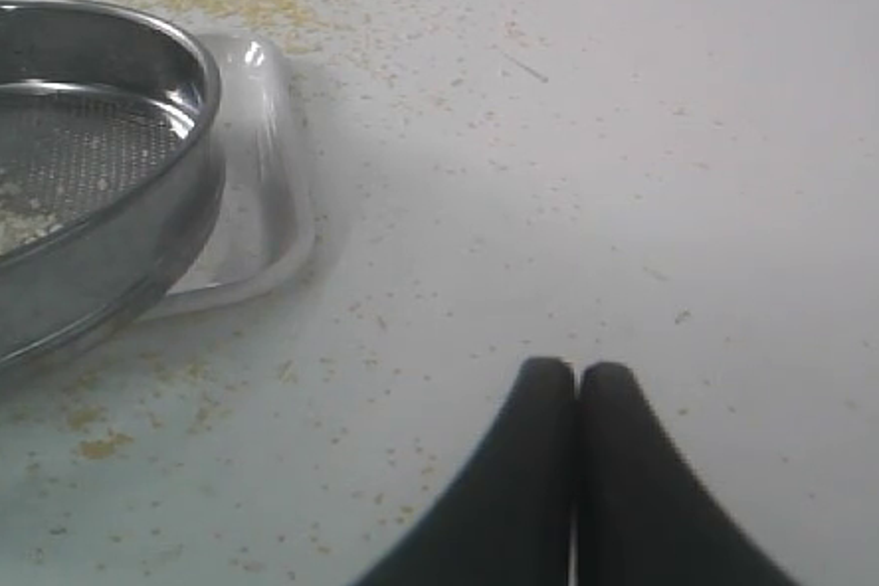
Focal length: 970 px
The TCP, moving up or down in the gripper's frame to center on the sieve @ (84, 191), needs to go 0.07 m down.
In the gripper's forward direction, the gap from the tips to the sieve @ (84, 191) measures 0.26 m.
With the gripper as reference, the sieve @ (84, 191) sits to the left.
